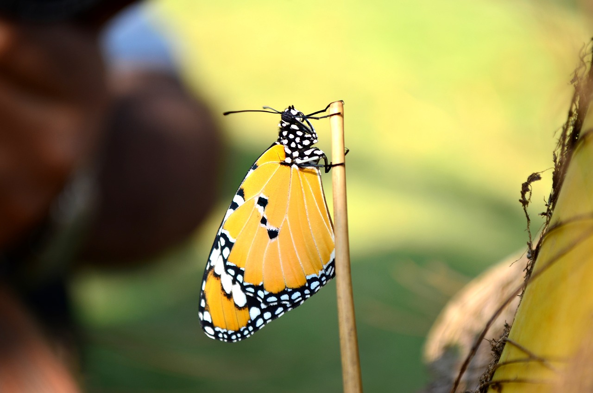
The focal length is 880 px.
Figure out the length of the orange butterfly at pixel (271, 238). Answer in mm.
roughly 45 mm
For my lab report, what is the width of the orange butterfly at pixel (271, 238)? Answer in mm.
roughly 21 mm
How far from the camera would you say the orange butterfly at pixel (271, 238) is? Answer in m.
roughly 0.161 m
